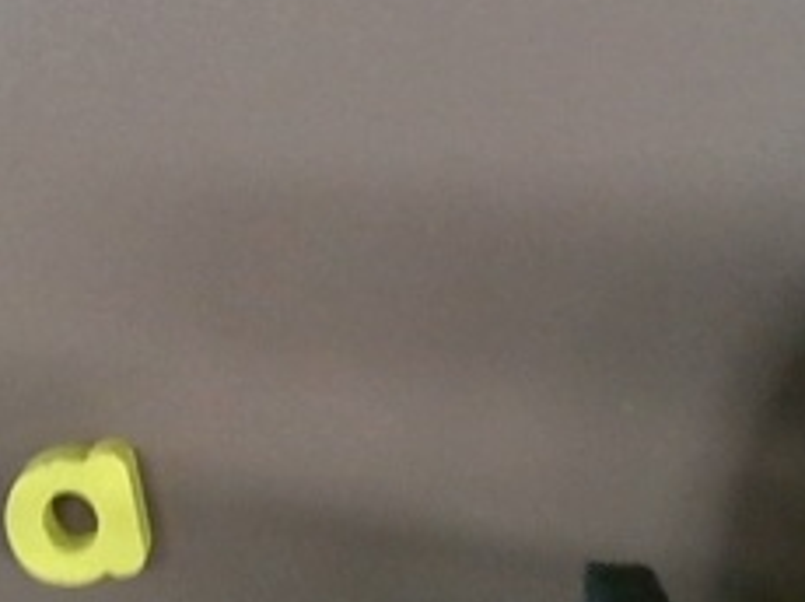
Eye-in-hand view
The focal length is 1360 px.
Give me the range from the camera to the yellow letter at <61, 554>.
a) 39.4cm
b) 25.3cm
b
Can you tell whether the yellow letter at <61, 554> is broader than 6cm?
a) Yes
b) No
b
